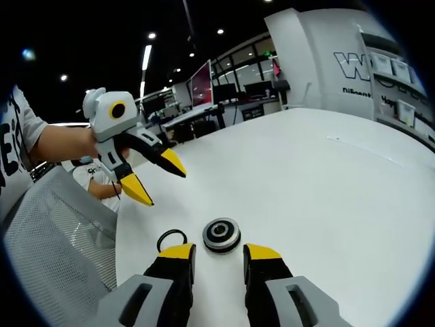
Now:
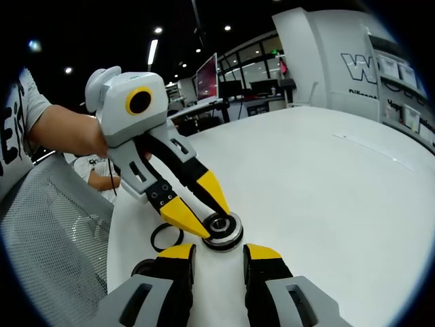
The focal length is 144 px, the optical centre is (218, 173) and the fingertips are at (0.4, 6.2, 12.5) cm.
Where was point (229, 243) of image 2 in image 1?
[228, 246]
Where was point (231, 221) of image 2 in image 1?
[229, 226]
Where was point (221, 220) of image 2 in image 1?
[220, 226]
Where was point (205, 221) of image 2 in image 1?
[206, 227]
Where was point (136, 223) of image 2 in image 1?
[142, 230]
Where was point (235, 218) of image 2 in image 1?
[233, 224]
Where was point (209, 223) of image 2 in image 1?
[210, 228]
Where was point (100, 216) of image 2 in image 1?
[101, 223]
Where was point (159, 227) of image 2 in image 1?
[164, 234]
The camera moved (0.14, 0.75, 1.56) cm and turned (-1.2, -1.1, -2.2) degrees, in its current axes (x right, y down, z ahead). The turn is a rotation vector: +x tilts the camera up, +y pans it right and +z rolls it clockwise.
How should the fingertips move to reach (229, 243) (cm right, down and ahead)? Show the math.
In image 1: (228, 246)
Lens distortion: small
Without the rotation = (228, 246) rotated by (1.2, 1.1, 2.2) degrees = (228, 243)
Disparity in x = 228 − 229 = -1 px, too small to triangulate
Depth ≈ 11.8 cm
Right of the camera ≈ 0.9 cm
Down from the camera ≈ 6.2 cm
Offset = (right, down, depth) − fingertips = (0.9, 6.2, 11.8) − (0.4, 6.2, 12.5) = (0.5, 0.0, -0.7) cm
Between the fingers? yes
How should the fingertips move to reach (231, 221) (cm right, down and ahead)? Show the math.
In image 1: (229, 226)
Lens distortion: small
Without the rotation = (229, 226) rotated by (1.2, 1.1, 2.2) degrees = (230, 223)
Disparity in y = 223 − 221 = 2 px, too small to triangulate
Depth ≈ 13.2 cm
Right of the camera = (x − centre x) × depth / focal length = (231 − 218) × 13.2 / 144 = 1.2 cm
Down from the camera = (y − centre y) × depth / focal length = (221 − 173) × 13.2 / 144 = 4.4 cm
Offset = (right, down, depth) − fingertips = (1.2, 4.4, 13.2) − (0.4, 6.2, 12.5) = (0.8, -1.8, 0.7) cm
Between the fingers? maybe
